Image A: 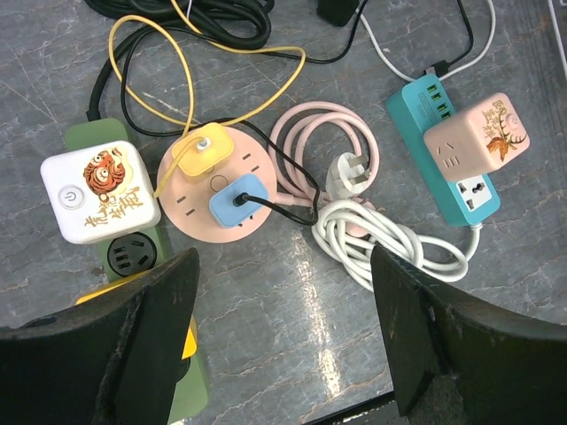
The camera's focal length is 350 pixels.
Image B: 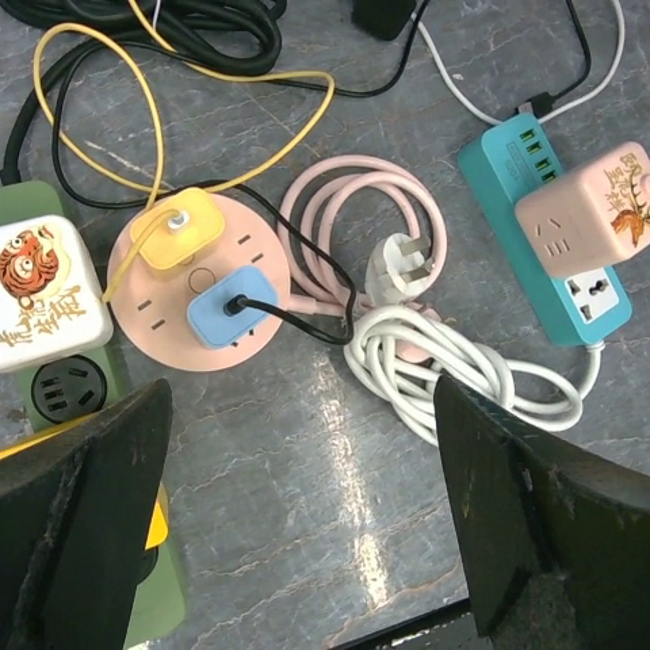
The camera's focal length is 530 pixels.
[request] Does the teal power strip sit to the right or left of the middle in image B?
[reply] right
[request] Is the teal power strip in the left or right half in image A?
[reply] right
